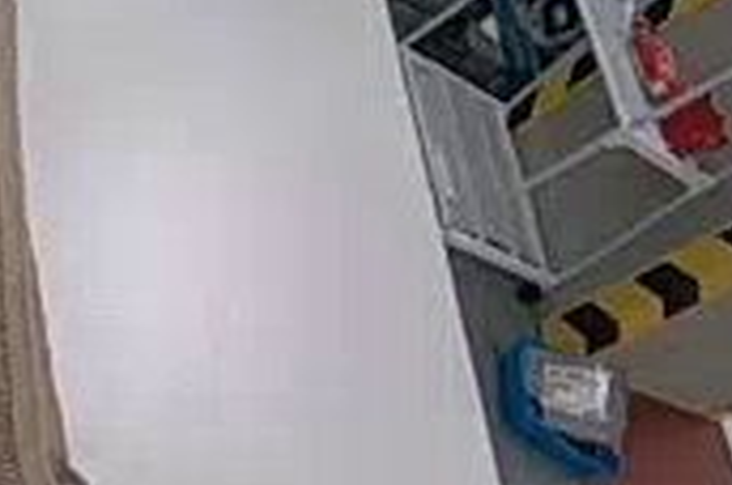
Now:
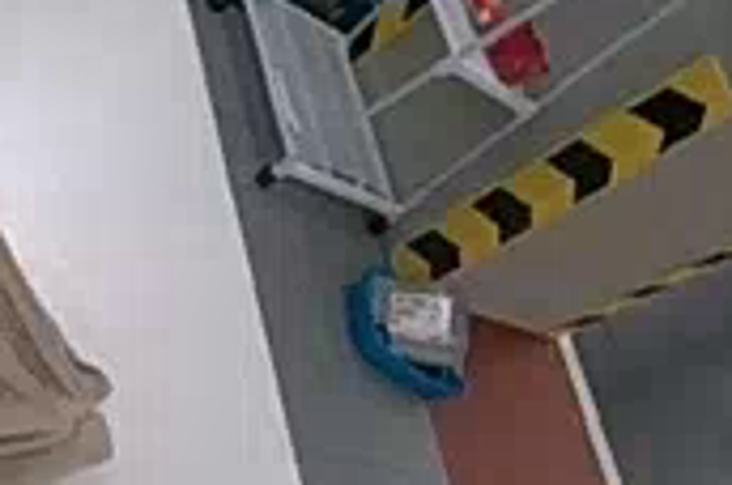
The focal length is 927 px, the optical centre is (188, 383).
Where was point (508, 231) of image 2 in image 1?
[673, 306]
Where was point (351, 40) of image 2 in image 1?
[510, 109]
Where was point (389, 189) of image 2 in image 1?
[544, 258]
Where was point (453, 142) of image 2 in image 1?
[618, 214]
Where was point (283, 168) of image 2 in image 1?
hidden
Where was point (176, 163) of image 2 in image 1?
[397, 239]
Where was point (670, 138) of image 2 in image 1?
out of view
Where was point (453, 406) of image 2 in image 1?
out of view
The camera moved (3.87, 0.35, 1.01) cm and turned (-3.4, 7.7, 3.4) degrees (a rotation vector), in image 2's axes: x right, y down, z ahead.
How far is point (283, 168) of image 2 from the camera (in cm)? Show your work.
Match in image 1: hidden, so can't triangulate
Depth: about 200.1 cm
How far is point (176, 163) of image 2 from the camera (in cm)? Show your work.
Match in image 1: (397, 239)
Lens distortion: small
Without the rotation = (397, 239) rotated by (3.4, -7.7, -3.4) degrees = (260, 177)
Parallax in x = 260 - 176 = 84 px
Pixels from centre = 260 - 188 = 72 px
Depth = (focal length * move right - pixels from centre * move ahead) / parallax = (927 * 3.87 - 72 * 1.01) / 84 = (3587.49 - 72.72) / 84 = 3514.77 / 84 = 41.8 cm
